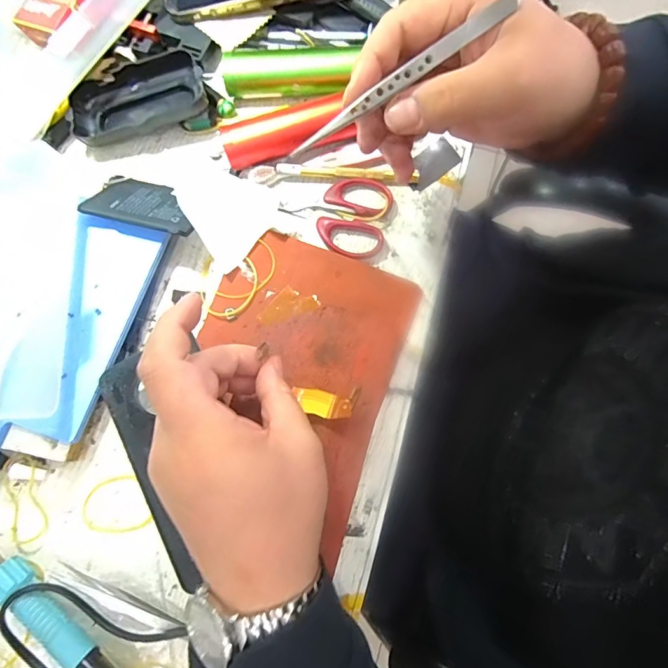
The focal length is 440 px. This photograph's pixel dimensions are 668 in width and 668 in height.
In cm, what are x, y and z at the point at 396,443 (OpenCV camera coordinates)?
(4.5, 8.0, 32.0)

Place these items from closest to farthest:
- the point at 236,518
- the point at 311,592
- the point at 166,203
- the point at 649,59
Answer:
the point at 236,518
the point at 311,592
the point at 649,59
the point at 166,203

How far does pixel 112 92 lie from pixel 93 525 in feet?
1.118

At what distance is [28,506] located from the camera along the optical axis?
12.31 inches

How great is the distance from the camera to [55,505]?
31.4 centimetres

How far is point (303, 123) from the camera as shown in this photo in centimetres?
33.3

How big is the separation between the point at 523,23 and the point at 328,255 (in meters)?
0.183

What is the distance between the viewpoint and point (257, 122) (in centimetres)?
33.8

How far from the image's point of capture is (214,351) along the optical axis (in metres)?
0.243

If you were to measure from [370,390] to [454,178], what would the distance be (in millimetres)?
194

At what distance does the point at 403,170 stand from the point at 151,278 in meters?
0.199

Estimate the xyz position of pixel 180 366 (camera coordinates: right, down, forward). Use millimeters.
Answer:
(-68, 15, 194)

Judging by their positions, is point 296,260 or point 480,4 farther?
point 296,260

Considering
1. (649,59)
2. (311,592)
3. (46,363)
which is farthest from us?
(46,363)

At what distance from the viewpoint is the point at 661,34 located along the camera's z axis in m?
0.254

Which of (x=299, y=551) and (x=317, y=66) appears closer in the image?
(x=299, y=551)

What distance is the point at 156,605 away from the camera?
0.972 feet

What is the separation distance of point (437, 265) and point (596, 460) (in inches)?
6.81

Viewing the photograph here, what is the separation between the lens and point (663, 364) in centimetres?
23.4

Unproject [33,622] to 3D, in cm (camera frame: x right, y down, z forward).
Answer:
(-19.4, 18.7, 28.3)

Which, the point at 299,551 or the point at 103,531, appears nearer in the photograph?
the point at 299,551

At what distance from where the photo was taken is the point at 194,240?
0.350 metres

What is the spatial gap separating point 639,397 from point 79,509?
371 mm
